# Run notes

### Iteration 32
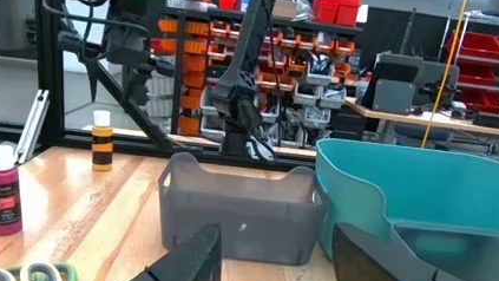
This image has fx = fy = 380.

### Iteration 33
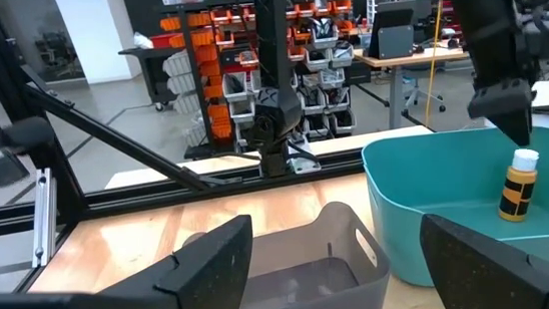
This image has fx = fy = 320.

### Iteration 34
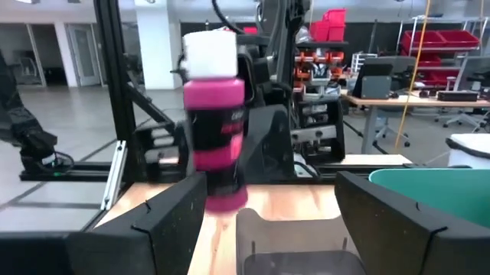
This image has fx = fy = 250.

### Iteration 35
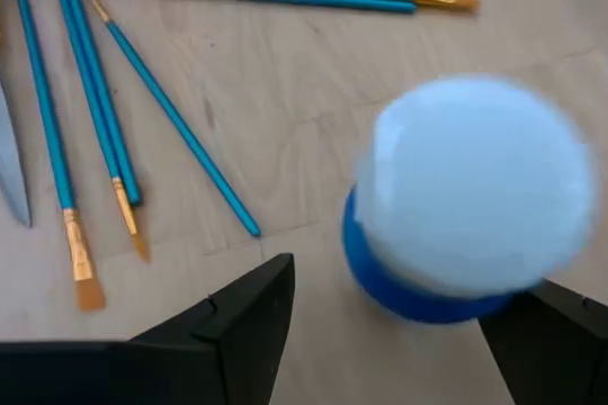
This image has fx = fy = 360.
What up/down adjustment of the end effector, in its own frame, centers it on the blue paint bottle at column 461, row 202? Up: 3.4 centimeters
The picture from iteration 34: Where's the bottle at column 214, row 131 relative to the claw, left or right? Left
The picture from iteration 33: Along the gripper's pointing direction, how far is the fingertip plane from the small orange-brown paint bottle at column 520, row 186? 29.5 centimeters
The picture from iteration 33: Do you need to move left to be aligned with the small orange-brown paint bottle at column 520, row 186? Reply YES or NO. NO
